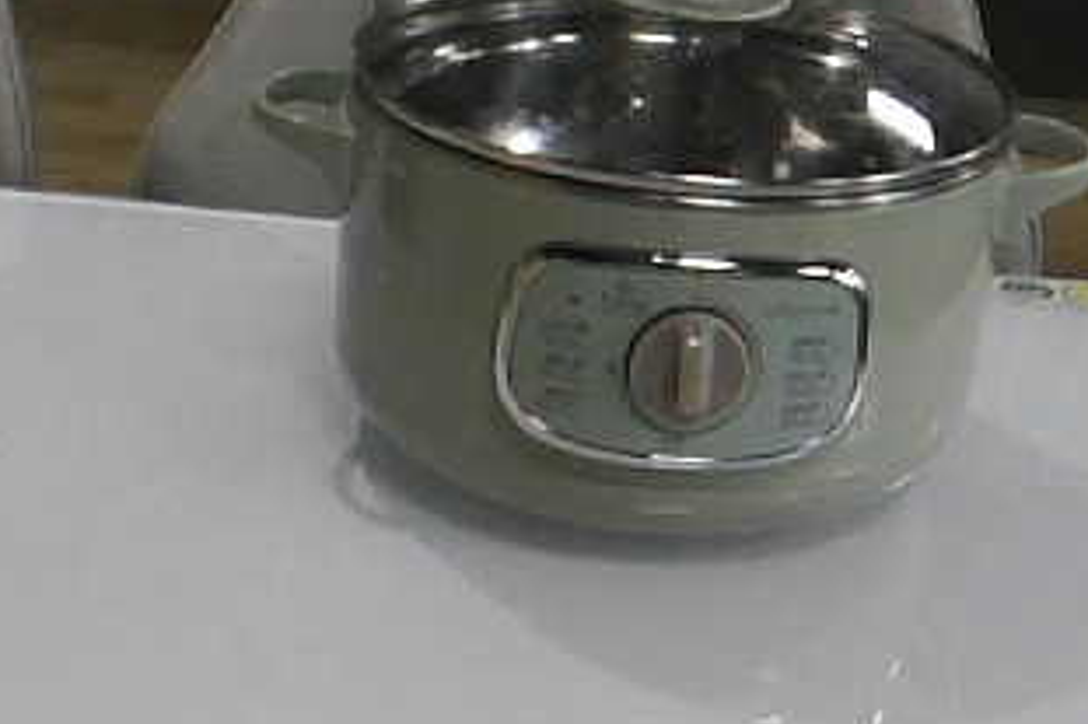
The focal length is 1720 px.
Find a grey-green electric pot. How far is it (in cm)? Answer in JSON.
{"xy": [676, 208], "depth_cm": 52.6}
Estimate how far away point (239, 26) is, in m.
0.924
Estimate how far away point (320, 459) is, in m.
0.653
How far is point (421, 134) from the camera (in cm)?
55.7
